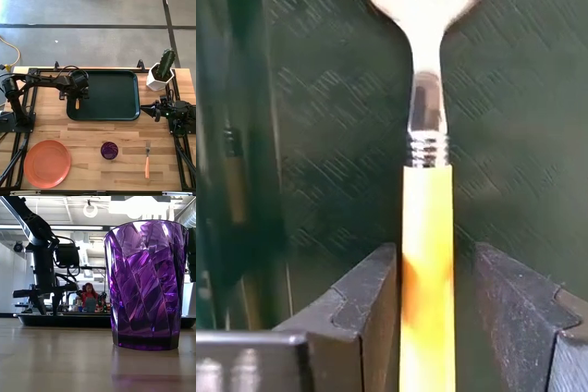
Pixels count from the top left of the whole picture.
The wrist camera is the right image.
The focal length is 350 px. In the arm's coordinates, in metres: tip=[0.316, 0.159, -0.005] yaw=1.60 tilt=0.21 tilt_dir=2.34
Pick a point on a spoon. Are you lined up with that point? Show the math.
Spoon: pixel (425, 218)
Going straight down, the gripper lands at: (439, 260)
Error right in the image ≈ -0.006 m
Error up in the image ≈ 0.016 m
Image right, in the arm's axes = (cos(yaw), sin(yaw)) = (cos(1.60), sin(1.60)) = (-0.029, 1.000)
Image up, in the arm's axes = (-sin(yaw), cos(yaw)) = (-1.000, -0.029)
Move = error right × image right + error up × image up = -0.006 × (-0.029, 1.000) + 0.016 × (-1.000, -0.029) = (-0.016, -0.006) m
Target = tip + move = (0.316, 0.159) + (-0.016, -0.006) = (0.300, 0.153) m
Distance to move = √((-0.016)² + (-0.006)²) = 0.017 m
Lined up (within 0.02 m)? 0.017 < 0.02, so yes
